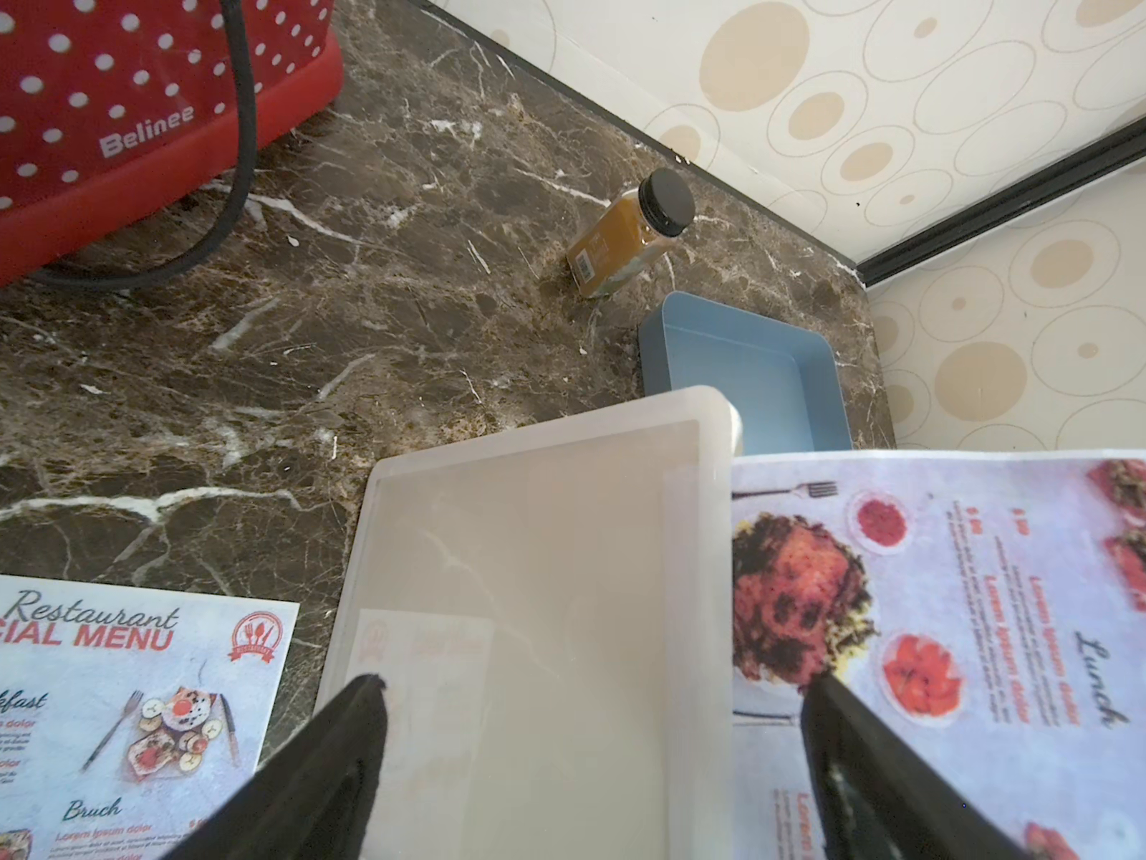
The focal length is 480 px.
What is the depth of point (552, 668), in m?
0.157
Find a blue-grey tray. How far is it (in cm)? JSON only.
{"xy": [762, 360], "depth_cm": 53.4}
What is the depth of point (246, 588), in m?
0.238
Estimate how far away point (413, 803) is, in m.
0.179
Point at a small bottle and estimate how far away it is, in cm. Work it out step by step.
Pixel: (647, 216)
Edges: (574, 275), (688, 189)
Apparent size = sqrt((688 - 574)**2 + (275 - 189)**2) = 143 px
Real size ~ 10.7 cm
Depth = focal length * real size / apparent size = 480 * 10.7 / 143 = 35.9 cm
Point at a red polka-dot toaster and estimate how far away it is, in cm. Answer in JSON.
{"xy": [74, 112], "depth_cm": 18.0}
